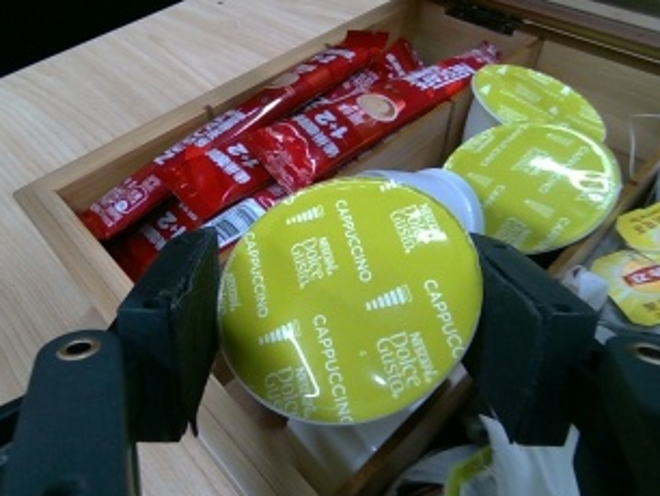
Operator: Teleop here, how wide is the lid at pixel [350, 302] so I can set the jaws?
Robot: Just about 0.045 m.
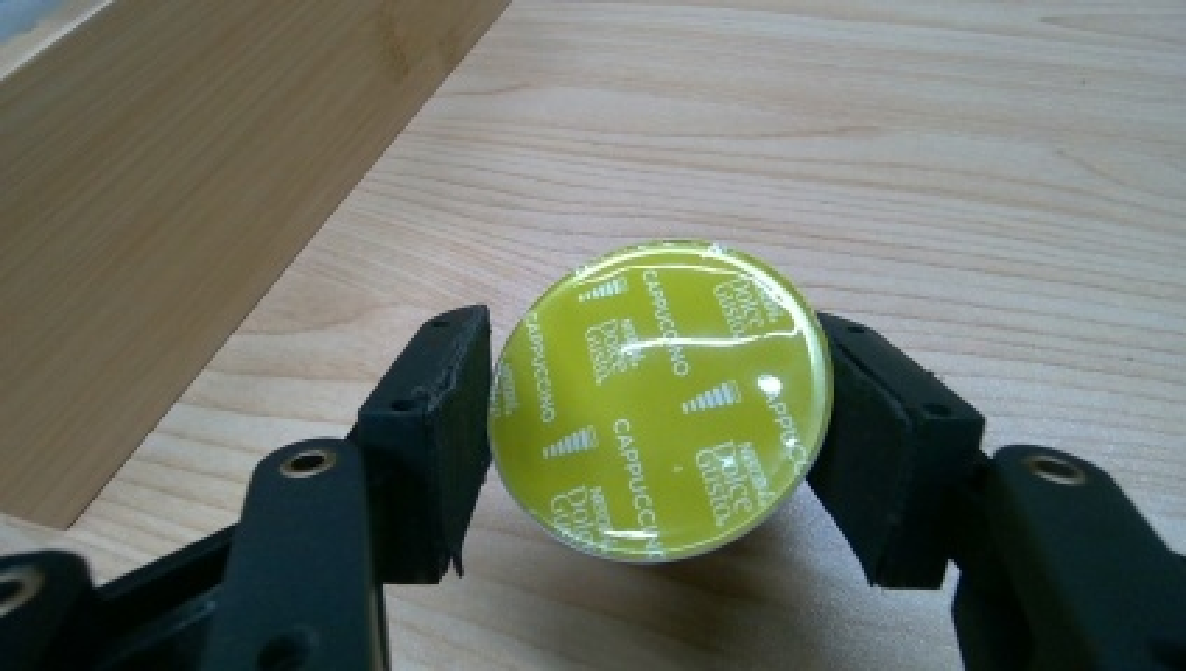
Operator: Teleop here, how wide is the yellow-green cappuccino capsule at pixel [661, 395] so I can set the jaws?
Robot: Just about 0.045 m.
